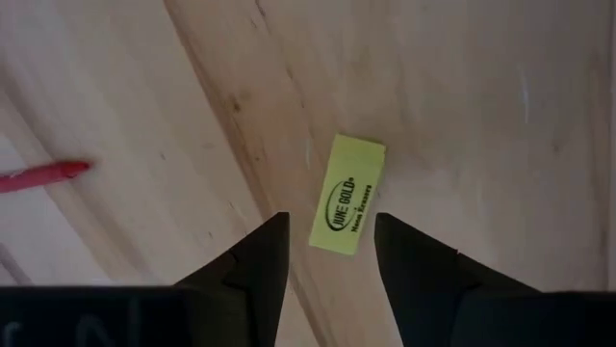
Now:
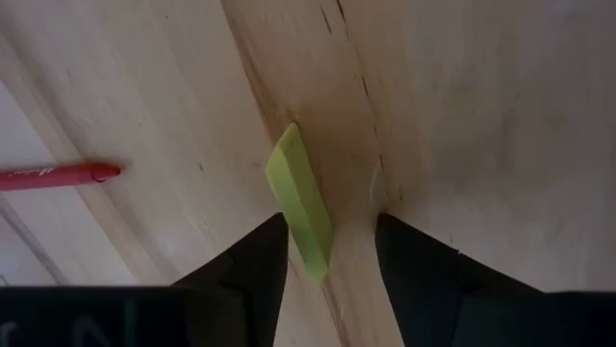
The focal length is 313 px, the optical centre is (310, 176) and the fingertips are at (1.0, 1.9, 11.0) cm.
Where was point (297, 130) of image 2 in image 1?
[240, 112]
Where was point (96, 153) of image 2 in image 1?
[66, 152]
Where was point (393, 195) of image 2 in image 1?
[325, 161]
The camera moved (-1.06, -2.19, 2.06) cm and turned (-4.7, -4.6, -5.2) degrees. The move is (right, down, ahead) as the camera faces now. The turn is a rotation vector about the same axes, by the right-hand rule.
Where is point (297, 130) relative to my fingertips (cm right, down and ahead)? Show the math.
Match in image 1: (240, 112)
Lens distortion: small
Corrected for the turn = (240, 112) rotated by (4.7, 4.6, 5.2) degrees = (272, 81)
Shift in y = 81 − 130 = -49 px
Pixels from centre = 81 − 176 = -95 px
Depth = (focal length × move down − pixels from centre × move ahead) ÷ shift = (313 × (-2.19) − (-95) × 2.06) ÷ (-49) = (-685.47 − (-195.7)) ÷ (-49) = -489.77 ÷ (-49) = 10.0 cm
Right of the camera = (x − centre x) × depth ÷ focal length = (297 − 310) × 10.0 ÷ 313 = -0.4 cm
Down from the camera = (y − centre y) × depth ÷ focal length = (130 − 176) × 10.0 ÷ 313 = -1.5 cm
From the fingertips = (right, down, depth) − fingertips = (-0.4, -1.5, 10.0) − (1.0, 1.9, 11.0) = (-1.4, -3.4, -1.0) cm
Between the fingers? no
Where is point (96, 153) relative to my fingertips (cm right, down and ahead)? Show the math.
Match in image 1: (66, 152)
Lens distortion: small
Corrected for the turn = (66, 152) rotated by (4.7, 4.6, 5.2) degrees = (106, 108)
Shift in y = 108 − 153 = -45 px
Pixels from centre = 108 − 176 = -68 px
Depth = (focal length × move down − pixels from centre × move ahead) ÷ shift = (313 × (-2.19) − (-68) × 2.06) ÷ (-45) = (-685.47 − (-140.08)) ÷ (-45) = -545.39 ÷ (-45) = 12.1 cm
Right of the camera = (x − centre x) × depth ÷ focal length = (96 − 310) × 12.1 ÷ 313 = -8.3 cm
Down from the camera = (y − centre y) × depth ÷ focal length = (153 − 176) × 12.1 ÷ 313 = -0.9 cm
From the fingertips = (right, down, depth) − fingertips = (-8.3, -0.9, 12.1) − (1.0, 1.9, 11.0) = (-9.3, -2.8, 1.1) cm
Between the fingers? no
